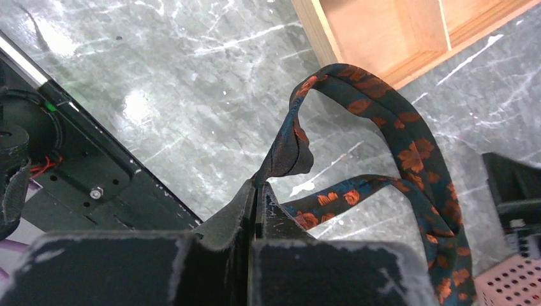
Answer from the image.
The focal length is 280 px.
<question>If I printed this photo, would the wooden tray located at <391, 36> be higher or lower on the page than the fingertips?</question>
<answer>higher</answer>
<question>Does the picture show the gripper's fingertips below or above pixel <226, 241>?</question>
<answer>above</answer>
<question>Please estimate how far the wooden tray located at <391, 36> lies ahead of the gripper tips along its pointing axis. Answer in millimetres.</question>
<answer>212 millimetres</answer>
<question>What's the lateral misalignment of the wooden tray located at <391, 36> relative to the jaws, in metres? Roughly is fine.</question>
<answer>right 0.14 metres</answer>
